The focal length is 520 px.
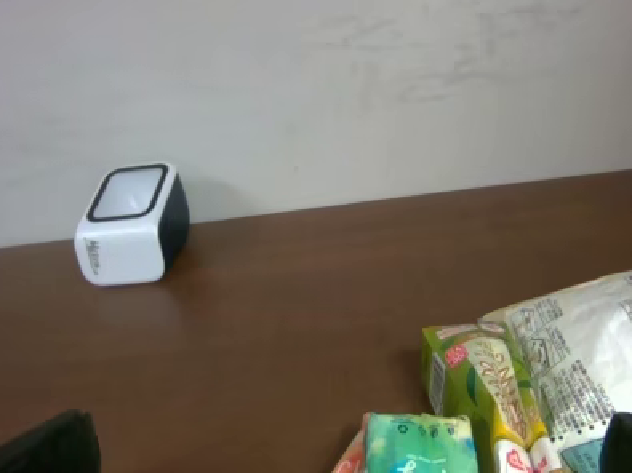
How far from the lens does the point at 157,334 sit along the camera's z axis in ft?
1.478

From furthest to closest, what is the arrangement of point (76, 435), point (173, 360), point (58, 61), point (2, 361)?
point (58, 61)
point (2, 361)
point (173, 360)
point (76, 435)

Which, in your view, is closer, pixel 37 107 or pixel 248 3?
pixel 248 3

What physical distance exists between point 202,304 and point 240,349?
8.8cm

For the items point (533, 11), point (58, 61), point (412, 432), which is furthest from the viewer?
point (58, 61)

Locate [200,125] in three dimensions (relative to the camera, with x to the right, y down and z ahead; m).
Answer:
(-0.132, -0.129, 0.613)

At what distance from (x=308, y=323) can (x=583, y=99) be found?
403 mm

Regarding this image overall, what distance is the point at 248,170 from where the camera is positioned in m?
0.633

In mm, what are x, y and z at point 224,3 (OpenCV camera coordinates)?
(-94, -244, 554)

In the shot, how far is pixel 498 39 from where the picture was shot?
544mm

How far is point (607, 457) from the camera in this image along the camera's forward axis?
0.296 ft

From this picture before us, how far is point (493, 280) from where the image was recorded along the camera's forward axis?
439 millimetres

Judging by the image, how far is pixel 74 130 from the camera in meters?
0.626

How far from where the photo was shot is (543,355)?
29.5cm

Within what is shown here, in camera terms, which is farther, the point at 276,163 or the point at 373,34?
the point at 276,163

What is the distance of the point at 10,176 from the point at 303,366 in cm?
48.9

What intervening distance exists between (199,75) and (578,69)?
1.367 ft

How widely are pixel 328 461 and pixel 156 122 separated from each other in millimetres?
453

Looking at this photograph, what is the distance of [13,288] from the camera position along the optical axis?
57.9 centimetres

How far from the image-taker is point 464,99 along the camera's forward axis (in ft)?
1.887

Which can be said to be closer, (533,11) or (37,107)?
(533,11)

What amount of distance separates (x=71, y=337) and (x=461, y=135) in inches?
17.88

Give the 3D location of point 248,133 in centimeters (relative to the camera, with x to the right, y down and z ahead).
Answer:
(-7.7, -12.0, 61.3)
